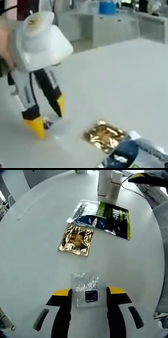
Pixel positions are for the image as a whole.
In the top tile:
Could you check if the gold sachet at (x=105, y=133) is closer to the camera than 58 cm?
Yes

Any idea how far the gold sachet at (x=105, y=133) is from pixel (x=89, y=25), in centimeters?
342.2

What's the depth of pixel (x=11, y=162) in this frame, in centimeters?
22.9

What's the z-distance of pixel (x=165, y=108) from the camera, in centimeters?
36.0

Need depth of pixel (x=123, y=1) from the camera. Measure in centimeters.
435.8

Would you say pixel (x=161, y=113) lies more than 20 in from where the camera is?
No

